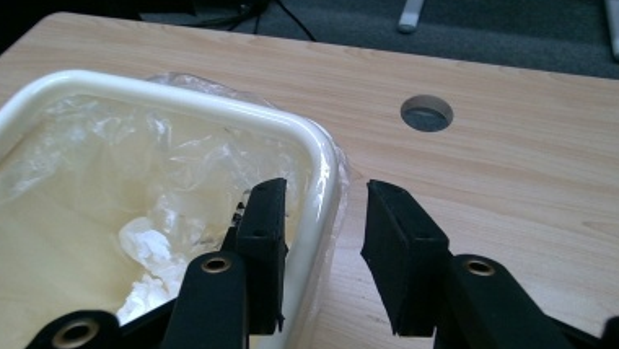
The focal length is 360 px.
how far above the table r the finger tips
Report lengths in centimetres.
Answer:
16.6 centimeters
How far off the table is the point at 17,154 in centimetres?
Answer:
14.3 centimeters
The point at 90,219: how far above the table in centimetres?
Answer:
8.9 centimeters
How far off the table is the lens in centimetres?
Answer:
26.4 centimeters
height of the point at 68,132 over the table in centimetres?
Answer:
13.8 centimeters
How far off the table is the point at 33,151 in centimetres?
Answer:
13.9 centimeters
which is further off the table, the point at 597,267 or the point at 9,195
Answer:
The point at 9,195
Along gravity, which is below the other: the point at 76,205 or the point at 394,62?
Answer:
The point at 394,62
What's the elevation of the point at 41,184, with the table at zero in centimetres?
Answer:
12.3 centimeters
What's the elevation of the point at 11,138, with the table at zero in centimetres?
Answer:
15.0 centimeters
